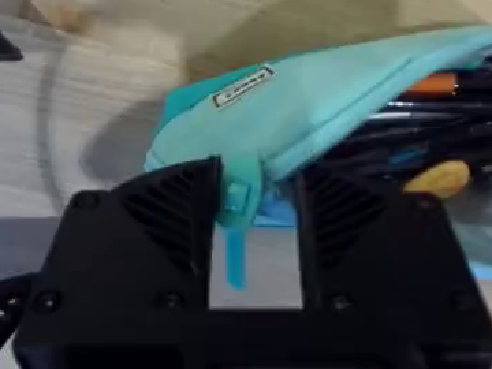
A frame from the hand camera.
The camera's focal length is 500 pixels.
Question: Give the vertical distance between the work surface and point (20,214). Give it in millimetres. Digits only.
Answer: 0

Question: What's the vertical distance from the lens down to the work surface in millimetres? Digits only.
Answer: 284

